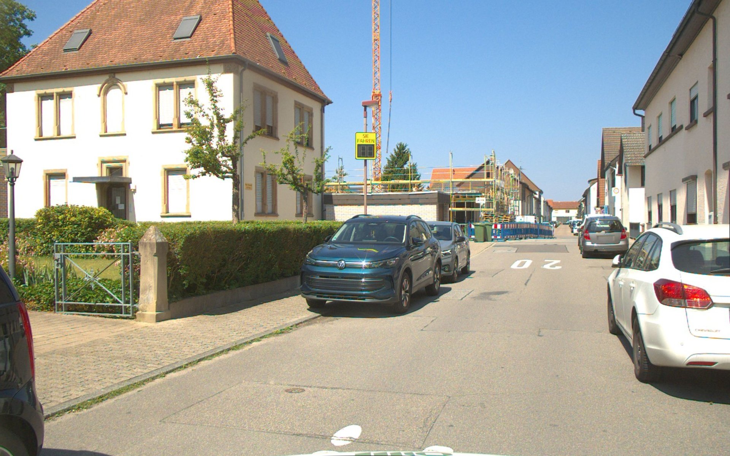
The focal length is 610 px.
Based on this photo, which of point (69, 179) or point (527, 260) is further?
point (69, 179)

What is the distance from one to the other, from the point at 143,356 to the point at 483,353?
395 centimetres

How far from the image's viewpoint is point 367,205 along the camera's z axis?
1260 inches

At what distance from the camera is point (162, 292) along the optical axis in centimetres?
913

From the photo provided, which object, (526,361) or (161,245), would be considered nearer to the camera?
(526,361)

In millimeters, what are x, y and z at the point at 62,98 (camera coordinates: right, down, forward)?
(-13906, -5401, 27635)

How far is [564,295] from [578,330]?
159 inches

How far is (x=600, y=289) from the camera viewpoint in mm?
14271

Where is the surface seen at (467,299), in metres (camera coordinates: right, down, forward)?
(1.95, 1.45, 12.38)

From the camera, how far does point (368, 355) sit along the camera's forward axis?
732 cm

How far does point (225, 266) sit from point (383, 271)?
2952 millimetres

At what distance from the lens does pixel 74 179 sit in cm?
2743

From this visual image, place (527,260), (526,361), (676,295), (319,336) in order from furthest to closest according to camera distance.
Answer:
(527,260)
(319,336)
(526,361)
(676,295)

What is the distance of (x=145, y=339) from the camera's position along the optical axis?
8049mm

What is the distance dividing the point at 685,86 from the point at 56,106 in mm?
25986

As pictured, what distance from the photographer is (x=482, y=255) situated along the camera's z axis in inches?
1032

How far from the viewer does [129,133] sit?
86.9 feet

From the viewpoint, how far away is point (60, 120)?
27.8m

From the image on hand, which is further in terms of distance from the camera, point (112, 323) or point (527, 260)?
point (527, 260)

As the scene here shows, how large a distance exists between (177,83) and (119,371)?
2134 centimetres

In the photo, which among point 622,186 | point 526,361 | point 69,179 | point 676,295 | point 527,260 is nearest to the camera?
point 676,295

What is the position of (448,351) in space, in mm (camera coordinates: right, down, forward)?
(933, 1468, 7423)

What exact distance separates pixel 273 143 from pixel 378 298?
19327mm
